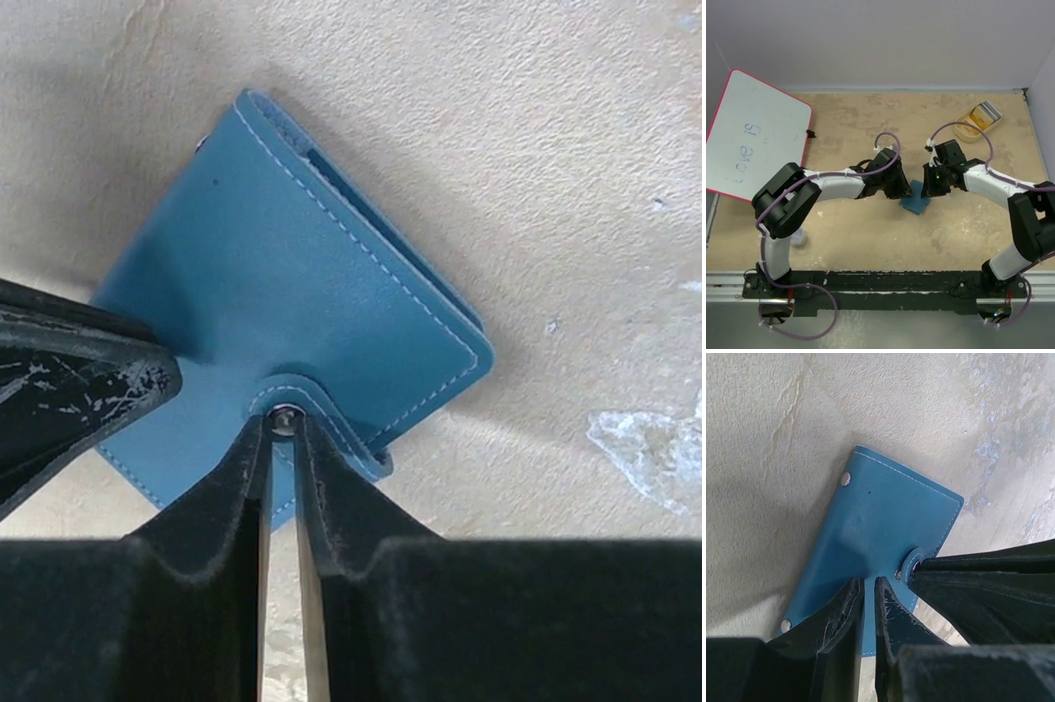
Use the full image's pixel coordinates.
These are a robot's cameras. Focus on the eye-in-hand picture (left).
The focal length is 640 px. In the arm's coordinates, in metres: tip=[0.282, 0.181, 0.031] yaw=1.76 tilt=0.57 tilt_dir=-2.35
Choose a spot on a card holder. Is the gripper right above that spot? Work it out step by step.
Card holder: at (285, 280)
Going straight down, the gripper lands at: (311, 384)
Error right in the picture ≈ 0.000 m
Error up in the picture ≈ 0.035 m
Picture right, in the arm's axes = (cos(yaw), sin(yaw)) = (cos(1.76), sin(1.76)) = (-0.188, 0.982)
Picture up, in the arm's axes = (-sin(yaw), cos(yaw)) = (-0.982, -0.188)
Move = error right × picture right + error up × picture up = 0.000 × (-0.188, 0.982) + 0.035 × (-0.982, -0.188) = (-0.034, -0.007) m
Target = tip + move = (0.282, 0.181) + (-0.034, -0.007) = (0.248, 0.174) m
Distance to move = √((-0.034)² + (-0.007)²) = 0.035 m
Lined up (within 0.02 m)? 0.035 ≥ 0.02, so no
